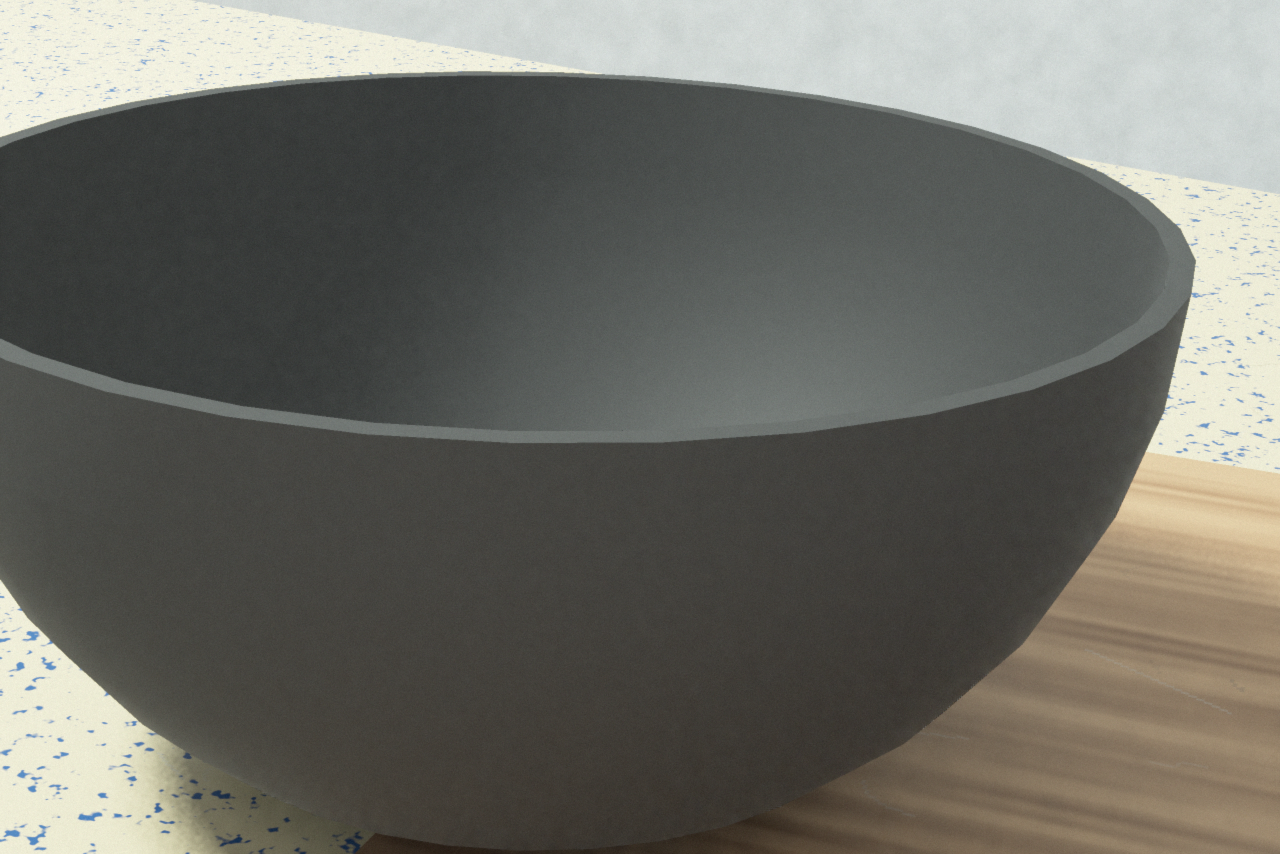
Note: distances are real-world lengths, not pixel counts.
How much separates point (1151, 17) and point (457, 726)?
3609 mm

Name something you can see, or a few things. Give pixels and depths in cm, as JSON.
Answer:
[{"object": "bowl", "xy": [558, 557], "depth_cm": 21.7}]

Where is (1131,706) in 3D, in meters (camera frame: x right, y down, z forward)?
(0.067, 0.038, 0.317)

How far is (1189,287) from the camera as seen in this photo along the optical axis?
263 millimetres

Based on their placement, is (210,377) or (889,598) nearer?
(889,598)

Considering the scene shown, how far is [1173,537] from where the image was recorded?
14.64 inches

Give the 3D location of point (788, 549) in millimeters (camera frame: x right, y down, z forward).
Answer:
(14, 12, 222)

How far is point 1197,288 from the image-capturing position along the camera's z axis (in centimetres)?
49.9

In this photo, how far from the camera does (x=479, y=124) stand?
13.99 inches

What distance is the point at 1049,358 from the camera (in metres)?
0.313

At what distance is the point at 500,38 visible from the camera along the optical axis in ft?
13.016

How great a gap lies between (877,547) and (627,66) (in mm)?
3752

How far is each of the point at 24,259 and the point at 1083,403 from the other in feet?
0.485

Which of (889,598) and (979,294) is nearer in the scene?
(889,598)

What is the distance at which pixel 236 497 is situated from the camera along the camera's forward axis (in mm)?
219

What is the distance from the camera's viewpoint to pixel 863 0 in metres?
3.787

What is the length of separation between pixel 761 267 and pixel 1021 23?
3490mm
